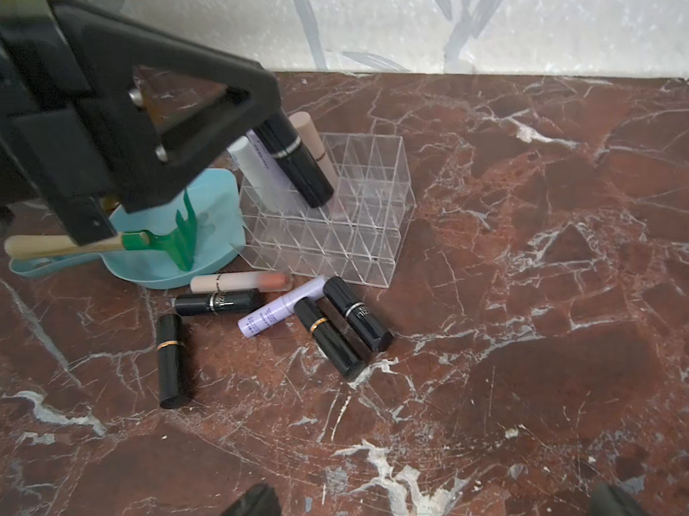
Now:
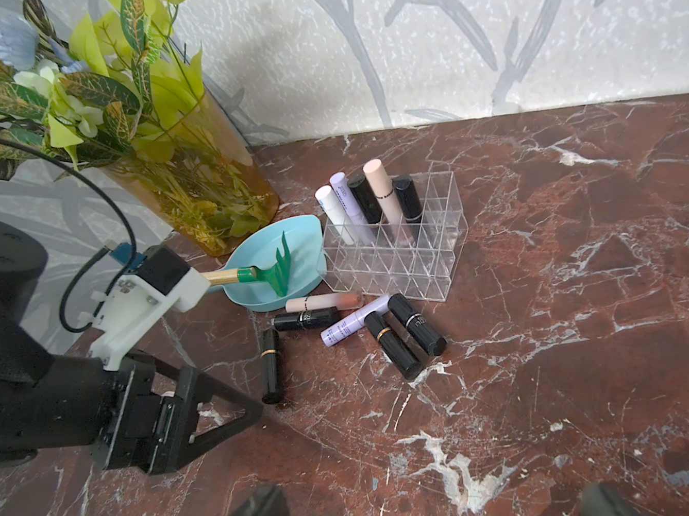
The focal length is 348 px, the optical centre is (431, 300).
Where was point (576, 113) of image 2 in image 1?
[534, 84]
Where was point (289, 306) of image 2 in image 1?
[196, 285]
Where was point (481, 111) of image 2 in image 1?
[431, 66]
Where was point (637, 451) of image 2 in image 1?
[592, 458]
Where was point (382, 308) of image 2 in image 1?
[316, 293]
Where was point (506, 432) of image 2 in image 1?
[458, 440]
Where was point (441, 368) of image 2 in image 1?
[386, 366]
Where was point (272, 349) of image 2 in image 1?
[174, 340]
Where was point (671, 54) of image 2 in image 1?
[630, 33]
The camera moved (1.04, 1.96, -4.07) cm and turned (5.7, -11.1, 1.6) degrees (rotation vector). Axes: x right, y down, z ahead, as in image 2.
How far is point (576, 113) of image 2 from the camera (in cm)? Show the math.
Same point in image 1: (534, 84)
Lens distortion: small, but non-square pixels can throw off triangulation
Estimated depth ≈ 44.9 cm
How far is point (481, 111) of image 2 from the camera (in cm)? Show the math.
Same point in image 1: (431, 66)
Lens distortion: small, but non-square pixels can throw off triangulation
Estimated depth ≈ 55.2 cm
